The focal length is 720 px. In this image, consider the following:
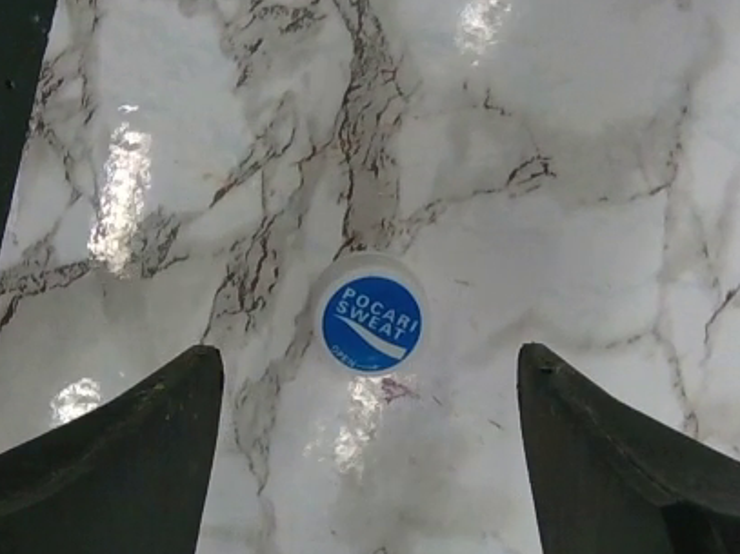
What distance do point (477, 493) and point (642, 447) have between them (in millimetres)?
124

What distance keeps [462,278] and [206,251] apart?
67mm

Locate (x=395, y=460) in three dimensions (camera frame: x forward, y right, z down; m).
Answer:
(0.202, 0.007, 0.052)

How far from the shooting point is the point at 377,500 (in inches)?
8.08

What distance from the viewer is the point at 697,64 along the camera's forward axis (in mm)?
180

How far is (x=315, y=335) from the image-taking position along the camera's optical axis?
0.631ft

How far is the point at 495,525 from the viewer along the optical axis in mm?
209

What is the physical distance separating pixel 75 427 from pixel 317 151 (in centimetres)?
9.8

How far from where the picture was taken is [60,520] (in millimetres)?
81

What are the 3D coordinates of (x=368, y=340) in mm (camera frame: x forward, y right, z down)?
(176, 0, 16)

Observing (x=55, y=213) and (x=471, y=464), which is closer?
(x=55, y=213)

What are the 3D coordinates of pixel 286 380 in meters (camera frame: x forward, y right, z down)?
(0.195, -0.023, 0.028)

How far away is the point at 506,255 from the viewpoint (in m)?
0.190

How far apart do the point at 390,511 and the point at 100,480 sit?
0.420ft

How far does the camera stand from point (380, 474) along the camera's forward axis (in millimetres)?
203

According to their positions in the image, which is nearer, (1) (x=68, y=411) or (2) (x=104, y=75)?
(2) (x=104, y=75)

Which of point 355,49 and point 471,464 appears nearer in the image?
point 355,49

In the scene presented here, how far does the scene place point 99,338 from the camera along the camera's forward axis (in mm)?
190

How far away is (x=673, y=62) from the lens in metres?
0.180

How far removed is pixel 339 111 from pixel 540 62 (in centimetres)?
5.2

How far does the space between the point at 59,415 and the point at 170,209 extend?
0.064 m
